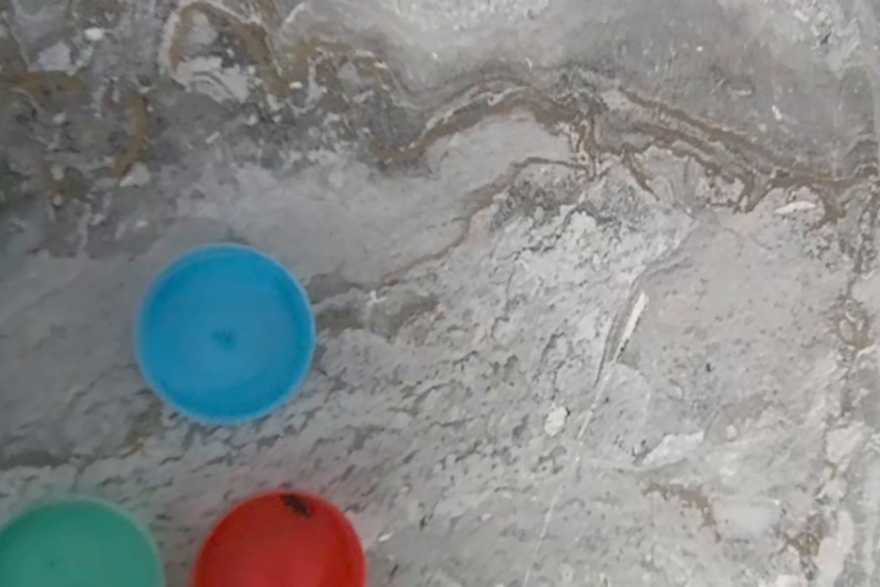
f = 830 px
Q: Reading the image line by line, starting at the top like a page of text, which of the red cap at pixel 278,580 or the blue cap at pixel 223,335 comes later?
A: the red cap
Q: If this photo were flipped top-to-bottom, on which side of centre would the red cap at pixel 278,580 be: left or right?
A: left
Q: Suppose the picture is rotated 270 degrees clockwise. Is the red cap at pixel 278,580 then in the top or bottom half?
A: bottom
